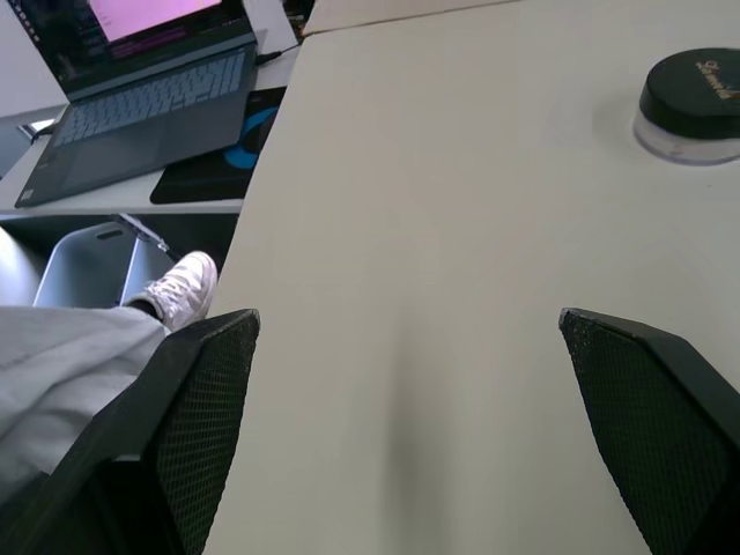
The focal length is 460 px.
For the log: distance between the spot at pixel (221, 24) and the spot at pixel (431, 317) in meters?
roughly 0.621 meters

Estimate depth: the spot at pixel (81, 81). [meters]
roughly 0.727 meters

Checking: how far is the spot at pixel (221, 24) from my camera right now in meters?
roughly 0.638 meters

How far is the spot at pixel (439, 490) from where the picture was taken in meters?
roughly 0.154 meters

